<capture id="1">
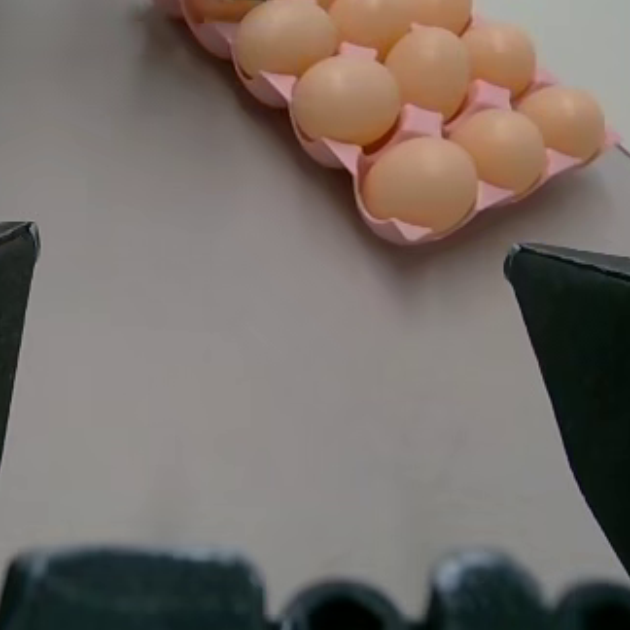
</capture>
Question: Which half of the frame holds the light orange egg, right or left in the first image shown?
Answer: Right

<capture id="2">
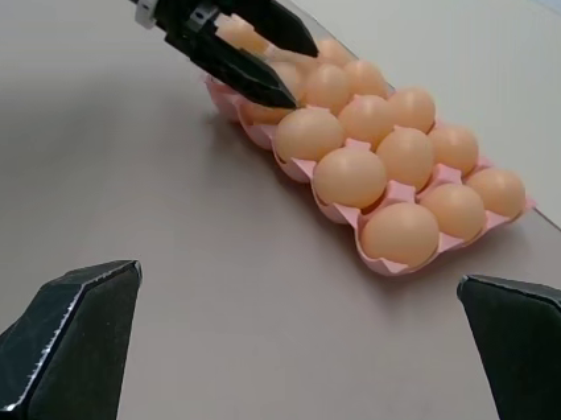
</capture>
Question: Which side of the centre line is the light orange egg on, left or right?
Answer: Right

